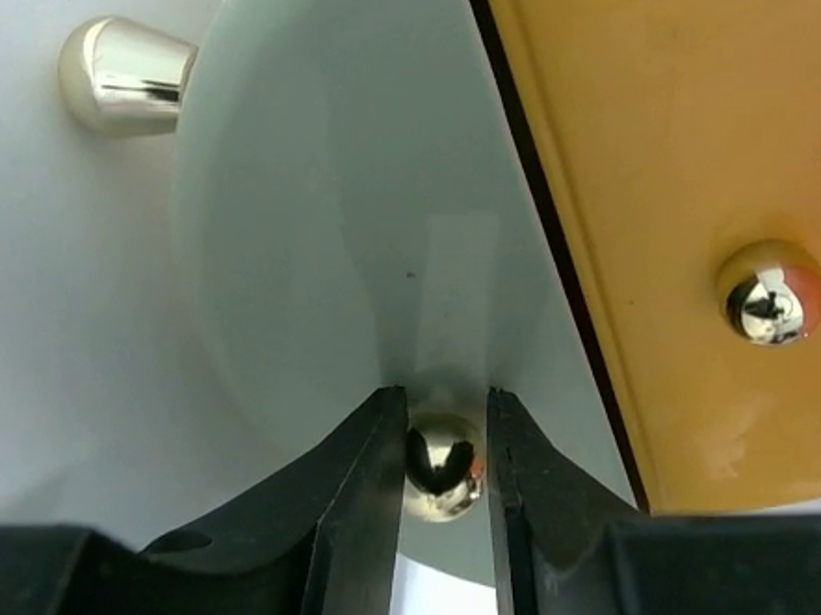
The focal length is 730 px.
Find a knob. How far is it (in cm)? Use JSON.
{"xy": [121, 71], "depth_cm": 15.8}
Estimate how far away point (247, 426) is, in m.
0.192
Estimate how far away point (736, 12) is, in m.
0.113
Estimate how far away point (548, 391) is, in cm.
15.0
